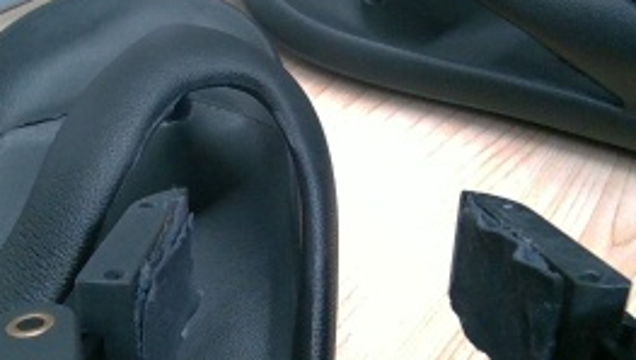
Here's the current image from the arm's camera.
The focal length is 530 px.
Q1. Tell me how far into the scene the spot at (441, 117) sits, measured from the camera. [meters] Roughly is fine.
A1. I'd say 0.23 m.

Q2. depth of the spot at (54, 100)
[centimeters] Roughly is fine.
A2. Roughly 16 cm from the viewpoint.

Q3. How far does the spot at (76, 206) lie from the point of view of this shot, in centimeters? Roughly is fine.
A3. Roughly 11 cm from the viewpoint.

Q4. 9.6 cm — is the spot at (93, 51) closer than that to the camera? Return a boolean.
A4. False

